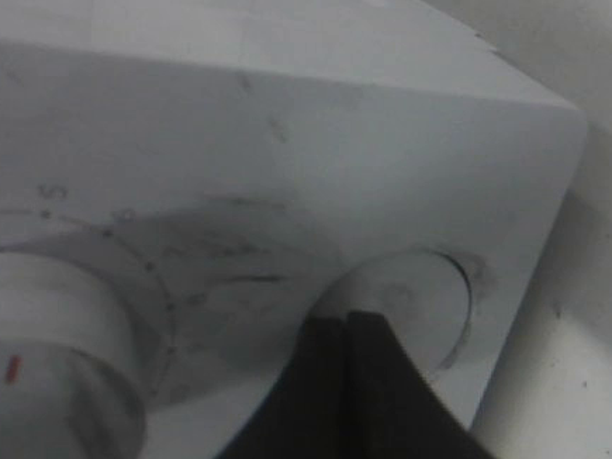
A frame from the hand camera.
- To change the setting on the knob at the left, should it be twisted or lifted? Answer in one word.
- Twisted
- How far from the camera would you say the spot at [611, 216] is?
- 13.8 cm.
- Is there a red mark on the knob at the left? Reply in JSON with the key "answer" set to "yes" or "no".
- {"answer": "yes"}
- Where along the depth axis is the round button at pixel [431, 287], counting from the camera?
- 12.5 cm.
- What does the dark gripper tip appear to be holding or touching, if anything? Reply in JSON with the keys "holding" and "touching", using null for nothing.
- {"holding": null, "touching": "round button"}
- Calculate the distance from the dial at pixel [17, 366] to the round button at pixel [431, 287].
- 6.9 cm.
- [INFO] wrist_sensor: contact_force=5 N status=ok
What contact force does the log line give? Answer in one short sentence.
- The contact force is 5 N.
